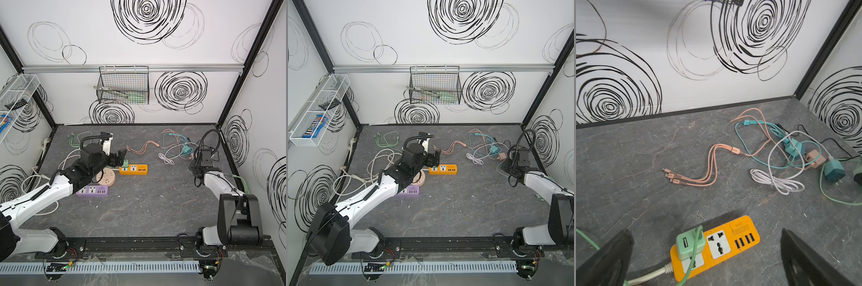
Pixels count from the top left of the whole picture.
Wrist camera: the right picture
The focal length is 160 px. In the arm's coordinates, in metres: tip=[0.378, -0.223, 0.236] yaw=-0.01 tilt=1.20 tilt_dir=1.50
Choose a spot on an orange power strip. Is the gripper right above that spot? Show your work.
Orange power strip: pixel (739, 237)
Where the gripper would land: (684, 272)
Offset right in the image ~ 0.095 m
Offset up in the image ~ 0.051 m
Image right, in the arm's axes = (cos(yaw), sin(yaw)) = (cos(-0.01), sin(-0.01)) = (1.000, -0.010)
Image up, in the arm's axes = (-sin(yaw), cos(yaw)) = (0.010, 1.000)
Move = offset right * image right + offset up * image up = 0.095 * (1.000, -0.010) + 0.051 * (0.010, 1.000) = (0.096, 0.050) m
Target = tip + move = (0.378, -0.223) + (0.096, 0.050) = (0.474, -0.173) m
Distance to move = sqrt(0.096**2 + 0.050**2) = 0.108 m
Lined up (within 0.02 m)? 0.108 >= 0.02, so no
